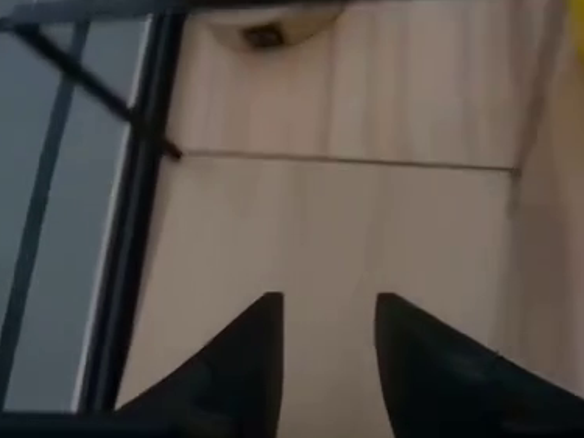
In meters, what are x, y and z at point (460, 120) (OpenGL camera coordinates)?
(0.114, 0.067, -0.344)

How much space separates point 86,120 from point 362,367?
1357mm

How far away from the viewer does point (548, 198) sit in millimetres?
308

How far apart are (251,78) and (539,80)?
21.5 cm

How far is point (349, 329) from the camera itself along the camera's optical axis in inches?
11.05

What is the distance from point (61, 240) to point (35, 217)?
0.126m

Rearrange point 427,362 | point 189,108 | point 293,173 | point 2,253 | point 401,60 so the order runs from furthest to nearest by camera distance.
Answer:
1. point 2,253
2. point 189,108
3. point 401,60
4. point 293,173
5. point 427,362

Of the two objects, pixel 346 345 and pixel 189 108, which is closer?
pixel 346 345

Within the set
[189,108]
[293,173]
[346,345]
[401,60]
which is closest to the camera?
[346,345]

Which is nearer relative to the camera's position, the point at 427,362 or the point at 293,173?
the point at 427,362

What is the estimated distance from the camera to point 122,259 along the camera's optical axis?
1.285 feet

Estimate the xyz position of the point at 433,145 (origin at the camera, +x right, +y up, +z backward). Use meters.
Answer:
(0.096, 0.049, -0.343)

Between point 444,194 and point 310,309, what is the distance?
101 millimetres

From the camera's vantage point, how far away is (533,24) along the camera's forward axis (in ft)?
1.153

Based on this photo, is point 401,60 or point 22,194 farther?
point 22,194

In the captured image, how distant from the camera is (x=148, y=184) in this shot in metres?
0.407

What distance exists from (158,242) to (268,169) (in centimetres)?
9.2

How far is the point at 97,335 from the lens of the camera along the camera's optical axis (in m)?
0.373

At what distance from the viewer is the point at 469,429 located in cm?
6.6

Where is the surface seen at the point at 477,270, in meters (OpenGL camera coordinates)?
(0.098, -0.027, -0.267)

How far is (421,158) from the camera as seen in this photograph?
343 millimetres

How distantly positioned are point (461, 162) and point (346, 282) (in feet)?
0.382

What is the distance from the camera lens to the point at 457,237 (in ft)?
0.906
